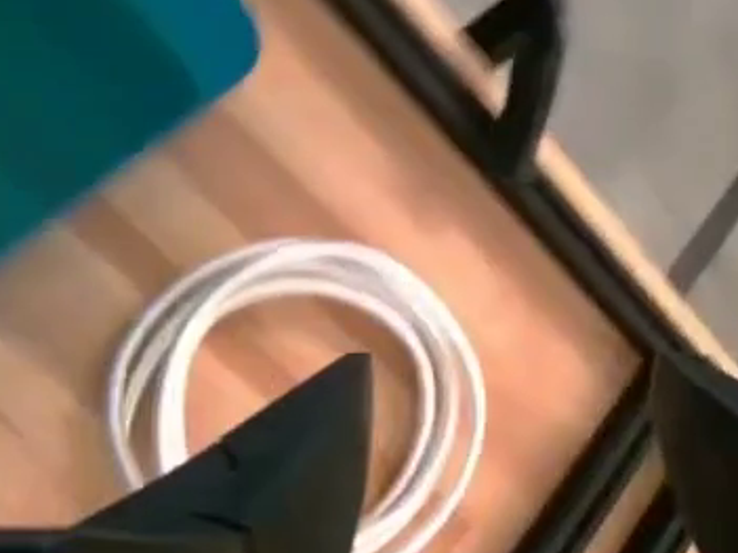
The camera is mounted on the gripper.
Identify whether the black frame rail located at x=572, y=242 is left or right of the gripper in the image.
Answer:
Right
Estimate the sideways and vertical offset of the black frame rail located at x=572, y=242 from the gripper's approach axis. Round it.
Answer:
Right by 2 in and down by 2 in
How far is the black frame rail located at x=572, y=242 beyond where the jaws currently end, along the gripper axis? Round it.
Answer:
~9 in
